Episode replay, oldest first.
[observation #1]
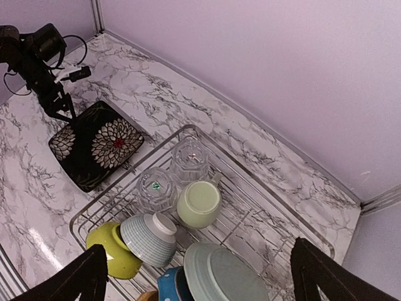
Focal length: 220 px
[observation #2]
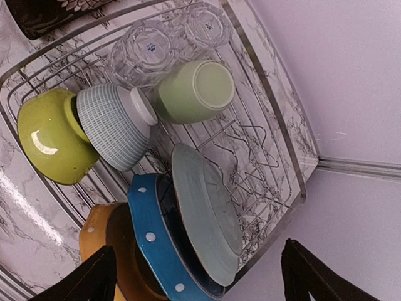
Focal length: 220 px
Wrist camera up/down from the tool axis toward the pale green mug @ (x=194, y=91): up
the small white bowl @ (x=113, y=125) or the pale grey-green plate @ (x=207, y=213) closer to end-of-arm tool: the pale grey-green plate
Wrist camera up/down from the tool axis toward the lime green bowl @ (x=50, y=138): up
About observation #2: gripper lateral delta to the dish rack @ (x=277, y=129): right by 19.0 centimetres
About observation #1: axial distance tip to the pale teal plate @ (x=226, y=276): 10.4 centimetres
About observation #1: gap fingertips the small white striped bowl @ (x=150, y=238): 24.7 centimetres
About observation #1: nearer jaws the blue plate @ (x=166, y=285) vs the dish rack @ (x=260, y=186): the blue plate
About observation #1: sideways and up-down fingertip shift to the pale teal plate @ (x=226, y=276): right by 4.2 centimetres; down by 20.4 centimetres
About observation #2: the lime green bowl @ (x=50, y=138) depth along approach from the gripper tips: 9.0 centimetres
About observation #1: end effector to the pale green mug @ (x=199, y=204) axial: 19.8 centimetres
